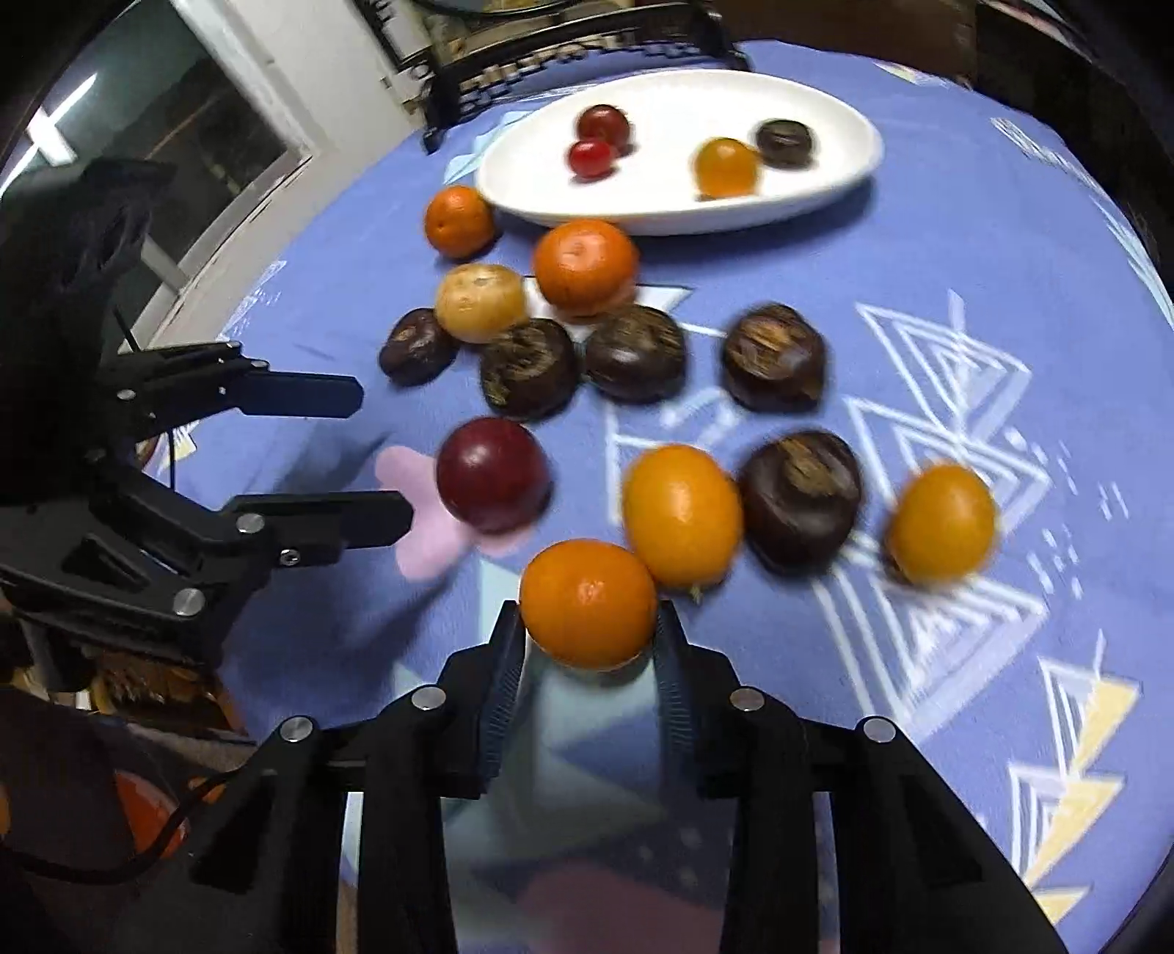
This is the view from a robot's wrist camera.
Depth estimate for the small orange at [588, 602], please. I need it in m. about 0.102 m
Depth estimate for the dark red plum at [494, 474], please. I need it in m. about 0.140 m
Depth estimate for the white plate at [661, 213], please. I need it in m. about 0.160 m
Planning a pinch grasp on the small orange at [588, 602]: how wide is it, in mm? about 35 mm
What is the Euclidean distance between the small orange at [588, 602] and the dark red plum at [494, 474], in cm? about 5.7 cm
